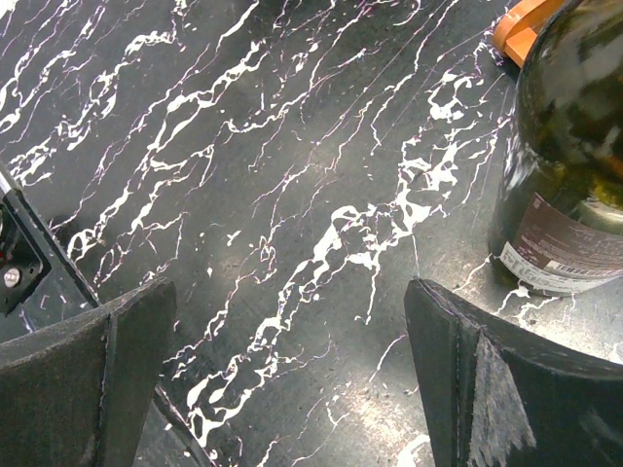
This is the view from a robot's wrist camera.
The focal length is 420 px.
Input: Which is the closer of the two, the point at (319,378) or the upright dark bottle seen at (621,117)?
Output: It looks like the upright dark bottle seen at (621,117) is nearer.
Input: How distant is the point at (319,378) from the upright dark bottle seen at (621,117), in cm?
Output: They're about 25.2 cm apart.
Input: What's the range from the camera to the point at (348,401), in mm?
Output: About 293 mm from the camera.
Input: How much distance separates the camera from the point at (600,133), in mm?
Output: Maybe 107 mm.
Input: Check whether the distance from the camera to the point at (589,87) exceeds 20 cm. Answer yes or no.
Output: No.
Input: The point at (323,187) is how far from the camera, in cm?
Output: The point at (323,187) sits about 34.1 cm away.
